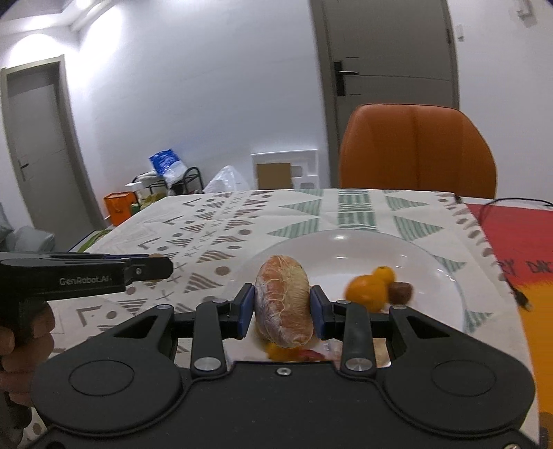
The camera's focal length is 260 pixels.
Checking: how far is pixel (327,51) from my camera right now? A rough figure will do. 1.3 meters from the camera.
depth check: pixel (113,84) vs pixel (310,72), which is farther Pixel (113,84) is the more distant one.
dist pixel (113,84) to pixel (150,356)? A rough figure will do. Around 2.6 meters, point to point.
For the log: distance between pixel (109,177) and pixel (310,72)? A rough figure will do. They're about 2.2 meters apart.
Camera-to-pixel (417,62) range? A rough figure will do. Depth: 1.2 meters.
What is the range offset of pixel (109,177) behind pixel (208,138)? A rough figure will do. 0.4 meters farther.
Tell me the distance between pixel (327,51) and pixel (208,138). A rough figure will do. It's about 1.0 meters.
